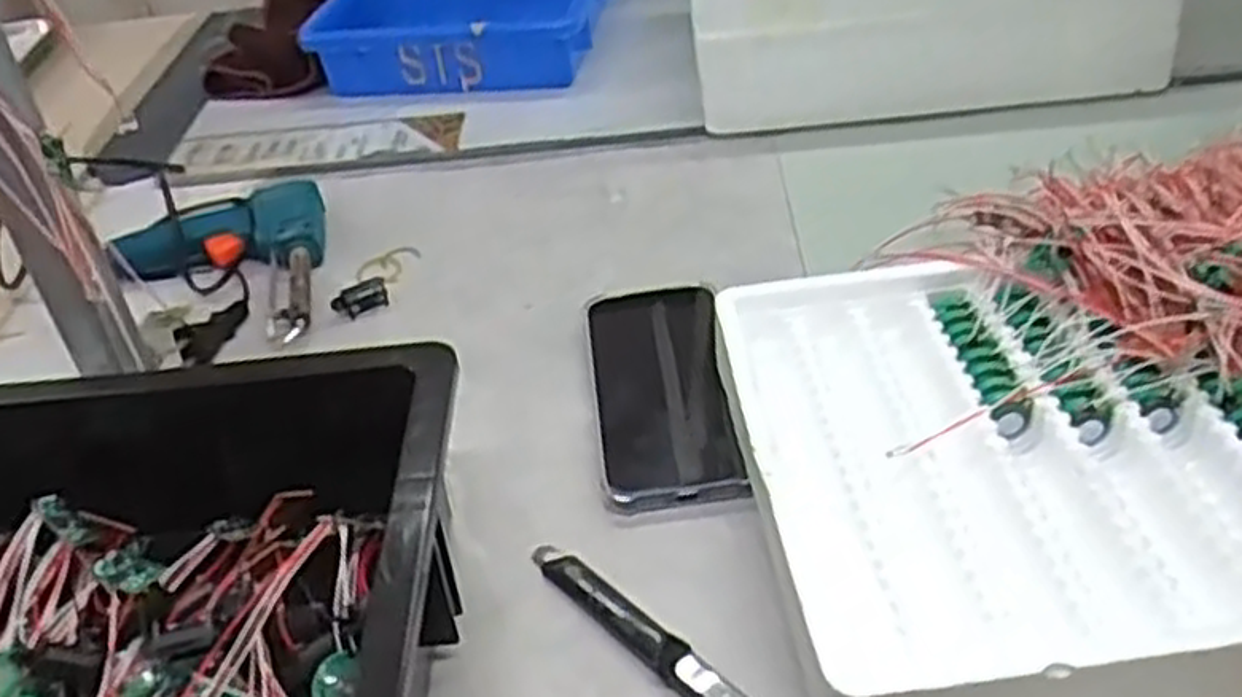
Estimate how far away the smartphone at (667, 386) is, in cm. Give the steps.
Edges: (648, 290), (679, 505)
Actual span across the line of sight ≈ 11.7 cm
Apparent span = sqrt((679 - 648)^2 + (505 - 290)^2) = 217 px
Focal length ≈ 1070 px
Distance from the camera = focal length * actual span / apparent span = 1070 * 11.7 / 217 = 57.7 cm
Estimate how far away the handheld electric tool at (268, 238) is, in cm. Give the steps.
Edges: (110, 245), (325, 245)
Actual span across the line of sight ≈ 14.2 cm
Apparent span = 325 - 110 = 215 px
Distance from the camera = focal length * actual span / apparent span = 1070 * 14.2 / 215 = 70.7 cm
